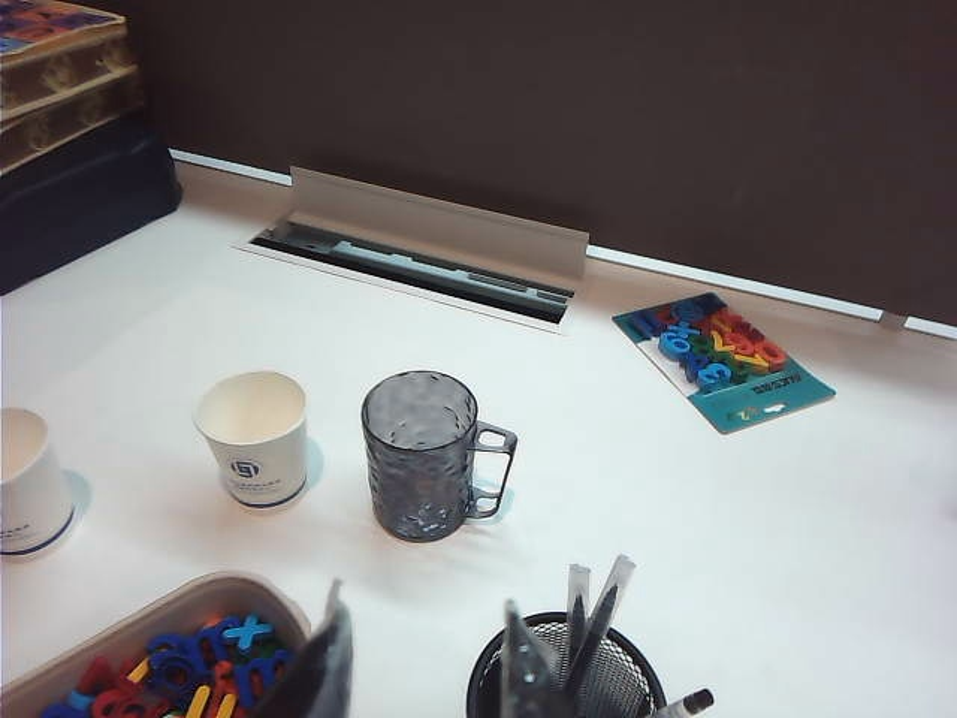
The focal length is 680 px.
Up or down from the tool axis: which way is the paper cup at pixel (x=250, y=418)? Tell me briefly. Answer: Shift down.
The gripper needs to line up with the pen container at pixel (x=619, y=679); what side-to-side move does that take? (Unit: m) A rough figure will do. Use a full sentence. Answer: Centering the tool tip on the pen container at pixel (x=619, y=679) calls for a sideways translation of 0.07 meters to the right.
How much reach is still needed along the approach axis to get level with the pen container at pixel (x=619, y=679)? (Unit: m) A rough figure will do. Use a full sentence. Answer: Projected onto the approach axis, the distance from the fingertips to the pen container at pixel (x=619, y=679) comes to 0.14 meters.
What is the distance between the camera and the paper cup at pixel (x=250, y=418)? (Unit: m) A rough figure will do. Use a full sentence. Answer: Along the camera's viewing axis, the paper cup at pixel (x=250, y=418) is 0.50 meters out.
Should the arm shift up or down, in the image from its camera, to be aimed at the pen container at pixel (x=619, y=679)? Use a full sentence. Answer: For pointing at the pen container at pixel (x=619, y=679), the required shift in the wrist image is down.
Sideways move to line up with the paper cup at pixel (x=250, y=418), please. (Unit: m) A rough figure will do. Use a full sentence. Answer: Measured sideways from the fingers, the position of the paper cup at pixel (x=250, y=418) is 0.17 meters to the left.
